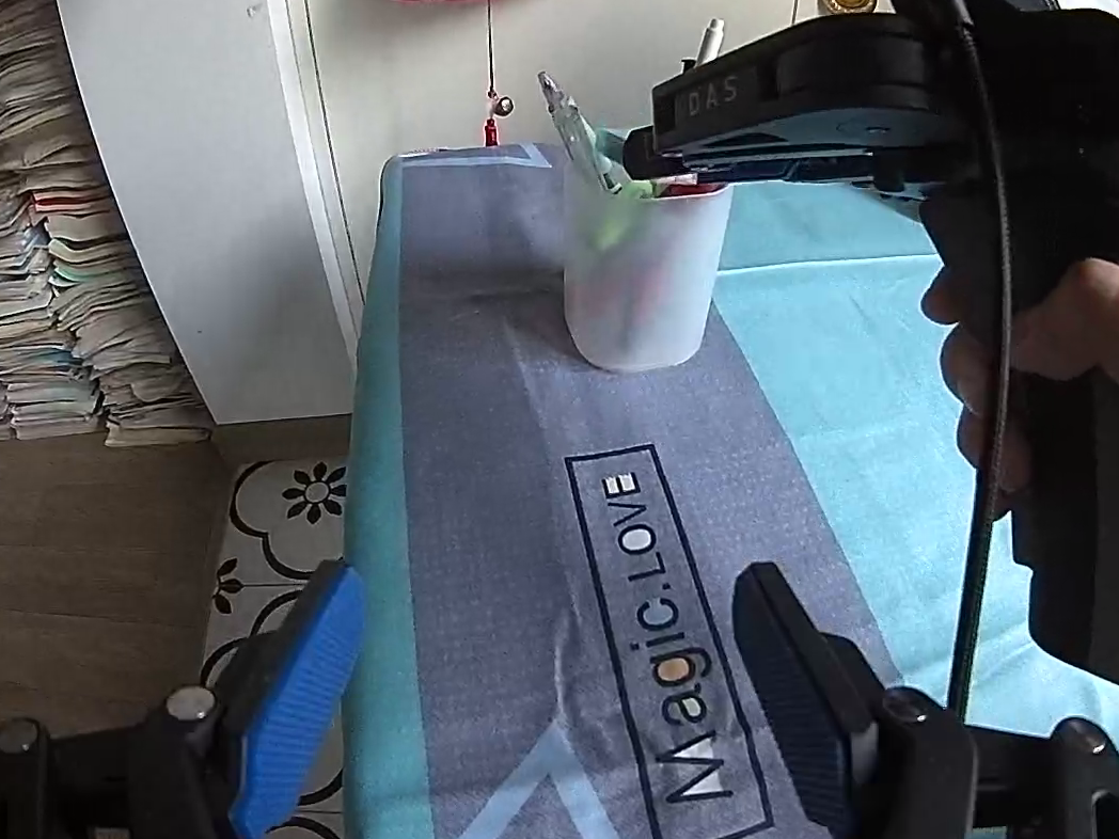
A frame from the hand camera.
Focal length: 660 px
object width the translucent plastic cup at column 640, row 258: 6.6 centimetres
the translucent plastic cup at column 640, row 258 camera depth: 26.2 centimetres
